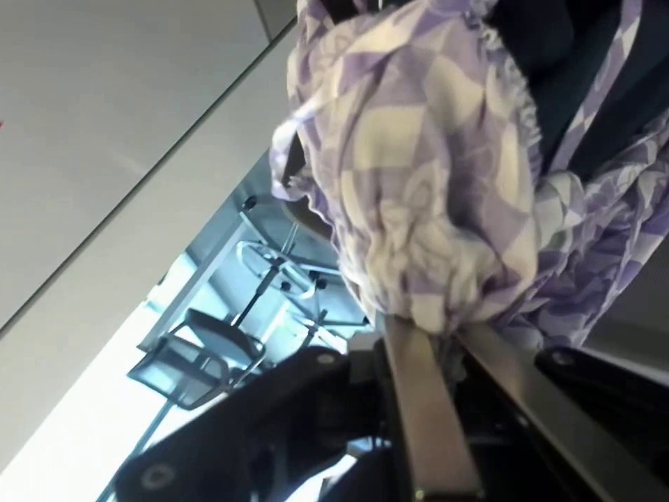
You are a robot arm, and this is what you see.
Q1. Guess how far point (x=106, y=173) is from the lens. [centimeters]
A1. Maybe 48.6 centimeters.

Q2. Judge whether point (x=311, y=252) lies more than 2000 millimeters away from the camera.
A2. yes

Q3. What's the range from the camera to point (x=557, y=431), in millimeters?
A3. Maybe 89 millimeters.

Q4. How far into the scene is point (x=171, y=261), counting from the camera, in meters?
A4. 0.580 meters from the camera.

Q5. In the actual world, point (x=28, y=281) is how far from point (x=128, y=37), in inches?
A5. 9.6 inches or so.

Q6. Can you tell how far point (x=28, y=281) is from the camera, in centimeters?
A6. Somewhere near 44.9 centimeters.

